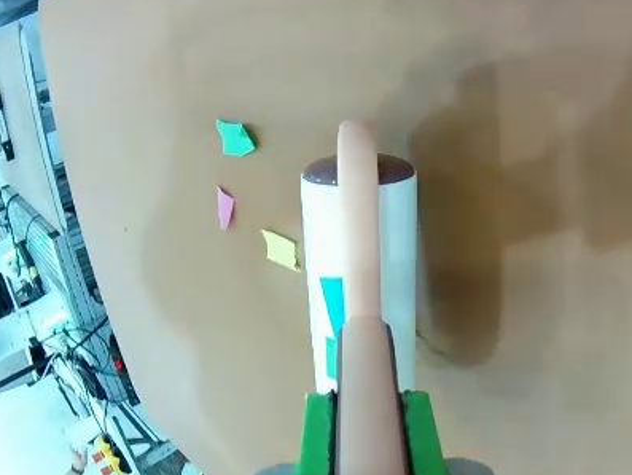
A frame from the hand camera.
### Can you tell how far the spot at pixel (379, 203) is from the camera in centimeters? No need to be exact. Digits only.
18

### How far is the spot at pixel (406, 426) from me, looking through this camera in centimeters? No need to be exact. Digits only.
13

### Guess how far the spot at pixel (339, 295) is from the lens. (Unit: centimeters) No need to be exact. Digits only.
19

### Which lies at a shorter distance from the camera: the spot at pixel (128, 364) or the spot at pixel (72, 268)?
spot at pixel (128, 364)

